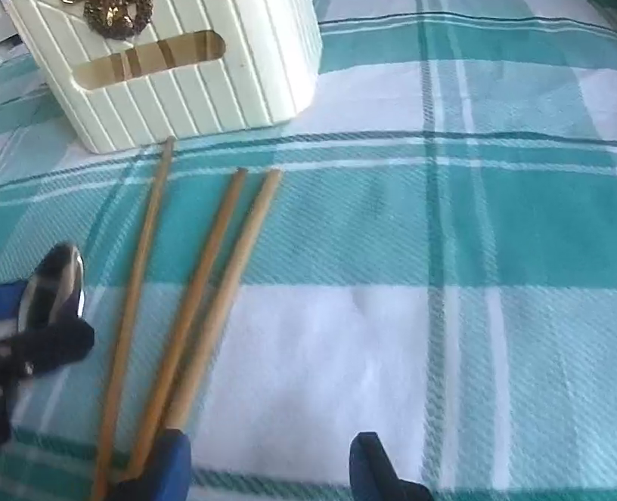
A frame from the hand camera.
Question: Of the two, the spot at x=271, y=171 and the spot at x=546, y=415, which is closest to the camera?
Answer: the spot at x=546, y=415

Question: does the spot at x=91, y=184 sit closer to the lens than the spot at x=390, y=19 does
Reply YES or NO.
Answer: YES

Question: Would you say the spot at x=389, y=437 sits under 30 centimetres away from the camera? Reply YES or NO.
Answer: YES

